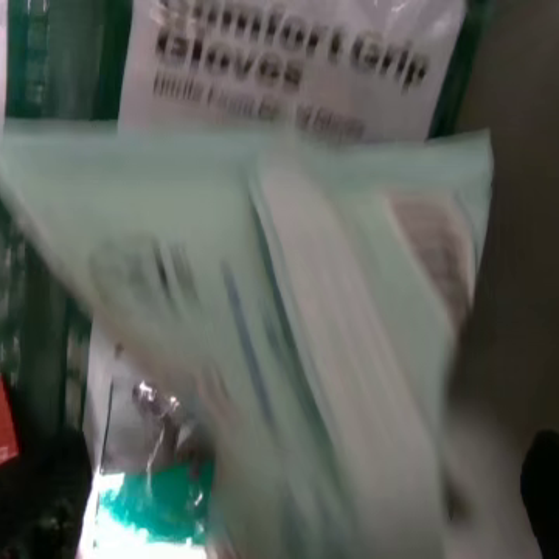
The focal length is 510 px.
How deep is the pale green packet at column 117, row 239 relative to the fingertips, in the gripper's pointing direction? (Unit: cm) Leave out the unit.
0.8

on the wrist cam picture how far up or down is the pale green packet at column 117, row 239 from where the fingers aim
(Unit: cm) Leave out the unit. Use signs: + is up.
4.1

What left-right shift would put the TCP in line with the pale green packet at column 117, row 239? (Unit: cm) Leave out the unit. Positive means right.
-3.0

